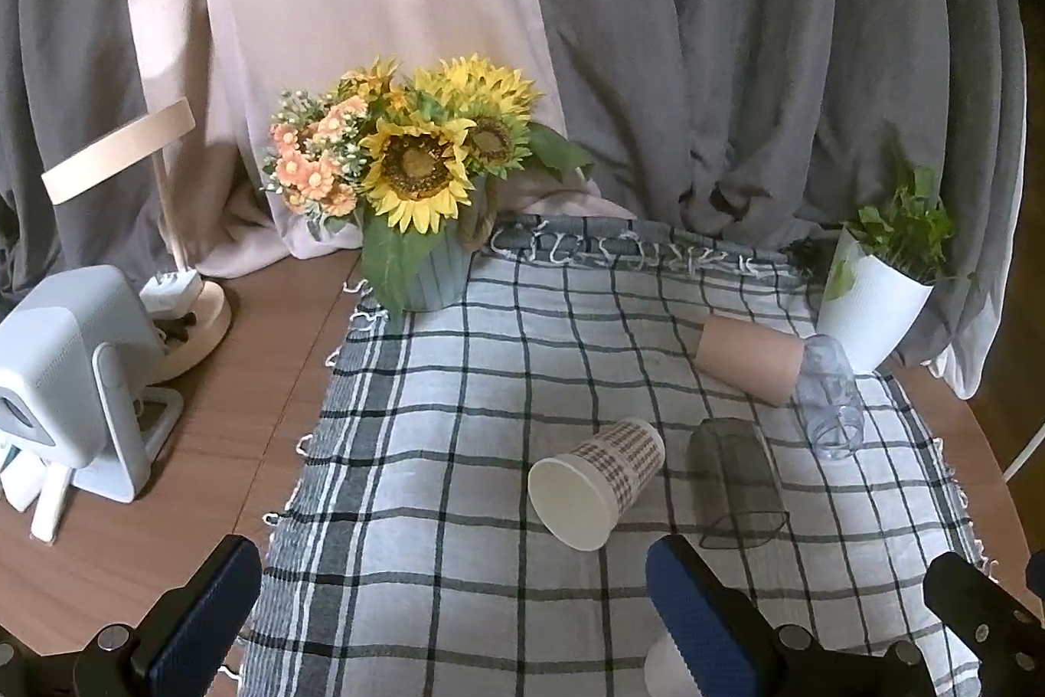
1. Which is farther out, the checked cloth or the plant at [383, 152]?
The plant is further.
2. What does the white cup at [579, 492] measure lengthwise? Round it.
I make the white cup at [579, 492] about 0.10 m.
3. Between the checked cloth at [439, 657] and the plant at [383, 152], how far is it? Round it.
Somewhere around 0.37 m.
